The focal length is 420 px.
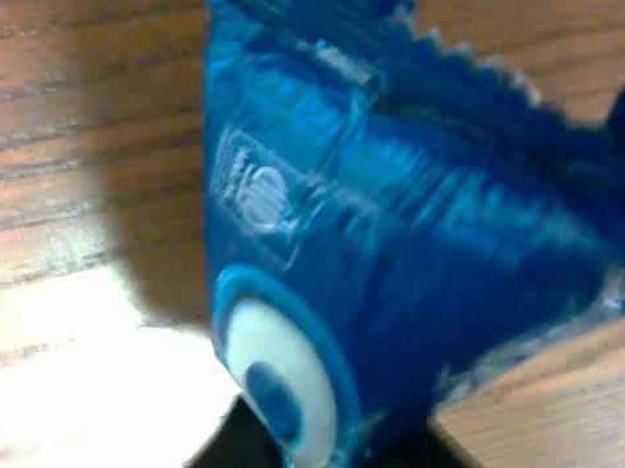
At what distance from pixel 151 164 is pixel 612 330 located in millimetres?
120

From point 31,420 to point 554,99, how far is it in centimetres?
12.9

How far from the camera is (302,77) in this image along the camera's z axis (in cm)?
6.6

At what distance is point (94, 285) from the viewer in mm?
82

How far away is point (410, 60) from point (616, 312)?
87mm

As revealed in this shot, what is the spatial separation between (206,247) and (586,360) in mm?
105

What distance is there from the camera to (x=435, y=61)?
0.075 m

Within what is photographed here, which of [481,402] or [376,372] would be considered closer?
[376,372]

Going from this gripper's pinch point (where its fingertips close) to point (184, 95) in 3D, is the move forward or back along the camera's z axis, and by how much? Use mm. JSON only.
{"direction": "back", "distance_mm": 24}

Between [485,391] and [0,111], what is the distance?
0.123 m

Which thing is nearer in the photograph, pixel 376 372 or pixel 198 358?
pixel 376 372

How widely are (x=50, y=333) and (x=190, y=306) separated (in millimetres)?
29

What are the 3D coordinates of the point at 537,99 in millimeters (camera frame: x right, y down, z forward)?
(44, -26, 81)

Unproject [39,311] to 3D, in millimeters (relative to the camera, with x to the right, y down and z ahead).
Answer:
(-54, 15, 83)

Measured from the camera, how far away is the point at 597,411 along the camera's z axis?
0.124m

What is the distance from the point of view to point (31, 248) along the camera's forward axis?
77mm

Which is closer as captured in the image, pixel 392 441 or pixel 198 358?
pixel 392 441

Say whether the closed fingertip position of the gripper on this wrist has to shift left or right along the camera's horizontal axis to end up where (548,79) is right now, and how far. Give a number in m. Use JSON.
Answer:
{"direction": "right", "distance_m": 0.045}

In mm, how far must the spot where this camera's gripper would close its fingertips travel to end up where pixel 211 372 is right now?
23

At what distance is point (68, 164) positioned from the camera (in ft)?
0.237

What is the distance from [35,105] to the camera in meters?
0.068

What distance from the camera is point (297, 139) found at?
0.217 ft

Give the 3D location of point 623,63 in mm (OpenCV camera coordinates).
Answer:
(60, -33, 81)

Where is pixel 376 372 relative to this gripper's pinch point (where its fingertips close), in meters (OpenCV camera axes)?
(0.010, -0.013, -0.028)

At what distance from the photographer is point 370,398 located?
0.068m

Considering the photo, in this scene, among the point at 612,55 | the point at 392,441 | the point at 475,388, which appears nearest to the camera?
the point at 392,441

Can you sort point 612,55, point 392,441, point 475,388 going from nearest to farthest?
point 392,441, point 612,55, point 475,388
